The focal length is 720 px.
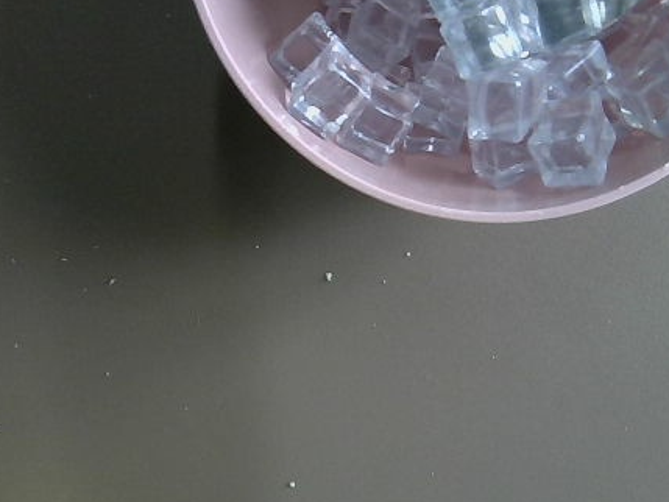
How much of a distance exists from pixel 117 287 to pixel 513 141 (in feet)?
0.619

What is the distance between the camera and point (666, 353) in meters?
0.328

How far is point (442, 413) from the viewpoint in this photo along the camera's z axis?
333 mm

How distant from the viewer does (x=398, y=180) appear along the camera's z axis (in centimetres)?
25.6

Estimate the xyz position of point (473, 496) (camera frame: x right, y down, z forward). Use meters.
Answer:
(0.065, 0.115, 0.337)

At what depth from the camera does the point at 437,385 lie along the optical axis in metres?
0.332

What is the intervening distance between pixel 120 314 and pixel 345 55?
6.32 inches

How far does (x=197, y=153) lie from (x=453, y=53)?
0.133m

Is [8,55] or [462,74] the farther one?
[8,55]

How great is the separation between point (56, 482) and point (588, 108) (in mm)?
285

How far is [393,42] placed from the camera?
0.264 meters

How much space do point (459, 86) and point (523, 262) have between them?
4.12 inches

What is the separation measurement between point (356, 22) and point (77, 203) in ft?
0.499

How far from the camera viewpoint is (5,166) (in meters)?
0.326

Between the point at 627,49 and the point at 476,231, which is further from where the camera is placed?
the point at 476,231

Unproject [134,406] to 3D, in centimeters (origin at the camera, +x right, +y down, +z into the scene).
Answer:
(-9.3, 7.2, 33.6)

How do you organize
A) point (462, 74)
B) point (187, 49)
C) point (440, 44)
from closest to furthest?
point (462, 74) < point (440, 44) < point (187, 49)

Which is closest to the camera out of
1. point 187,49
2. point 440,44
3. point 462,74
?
point 462,74

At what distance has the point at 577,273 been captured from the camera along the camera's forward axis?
12.83 inches

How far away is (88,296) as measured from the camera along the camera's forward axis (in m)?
0.331

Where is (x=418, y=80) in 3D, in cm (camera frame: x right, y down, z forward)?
(3.1, -6.3, 26.6)

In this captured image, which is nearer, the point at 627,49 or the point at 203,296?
the point at 627,49

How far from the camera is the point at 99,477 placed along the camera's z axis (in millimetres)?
340
